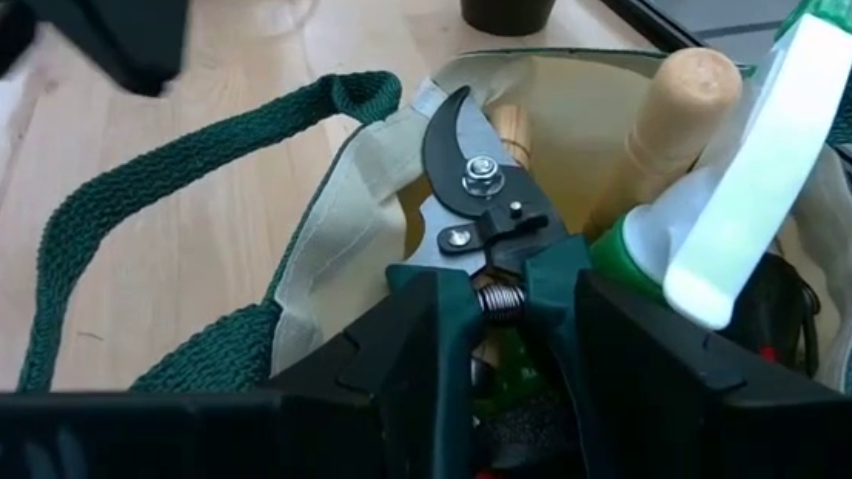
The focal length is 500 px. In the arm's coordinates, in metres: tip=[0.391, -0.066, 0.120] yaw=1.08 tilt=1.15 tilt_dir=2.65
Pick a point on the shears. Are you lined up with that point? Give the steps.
Shears: pixel (481, 217)
Going straight down, the gripper lands at: (505, 291)
Error right in the picture ~ -0.005 m
Error up in the picture ~ 0.018 m
Picture right, in the arm's axes = (cos(yaw), sin(yaw)) = (cos(1.08), sin(1.08)) = (0.471, 0.882)
Picture up, in the arm's axes = (-sin(yaw), cos(yaw)) = (-0.882, 0.471)
Move = error right * picture right + error up * picture up = -0.005 * (0.471, 0.882) + 0.018 * (-0.882, 0.471) = (-0.018, 0.004) m
Target = tip + move = (0.391, -0.066) + (-0.018, 0.004) = (0.373, -0.062) m
Length of the move = sqrt((-0.018)**2 + 0.004**2) = 0.018 m
Lined up (within 0.02 m)? 0.018 < 0.02, so yes
